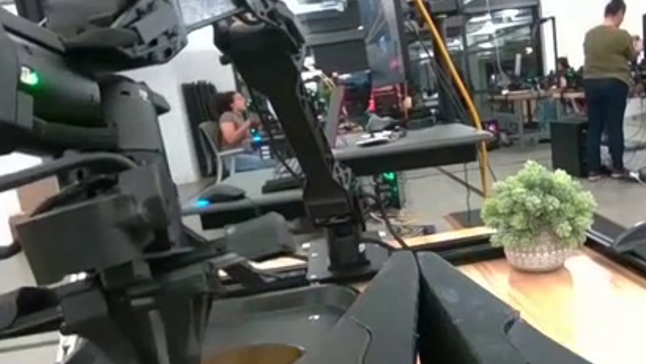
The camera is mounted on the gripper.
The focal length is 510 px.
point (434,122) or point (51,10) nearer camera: point (51,10)
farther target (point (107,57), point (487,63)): point (487,63)
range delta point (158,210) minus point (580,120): -4.4 m
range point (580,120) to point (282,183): 4.3 m
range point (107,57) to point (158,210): 0.1 m
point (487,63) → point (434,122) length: 4.3 m
